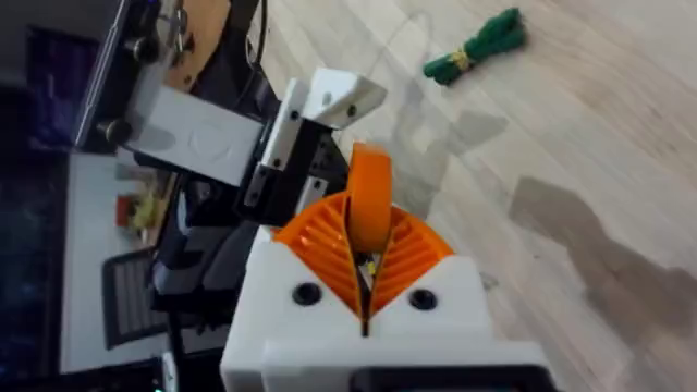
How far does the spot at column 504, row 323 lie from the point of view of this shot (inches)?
13.7 inches.
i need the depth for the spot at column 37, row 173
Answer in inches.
100.1 inches.
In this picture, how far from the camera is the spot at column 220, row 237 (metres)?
0.479 metres.
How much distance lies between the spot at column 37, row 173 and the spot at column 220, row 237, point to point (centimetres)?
278.4 centimetres.
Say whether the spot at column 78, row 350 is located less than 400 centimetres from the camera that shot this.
Yep.
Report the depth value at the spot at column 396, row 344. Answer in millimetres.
113 millimetres.
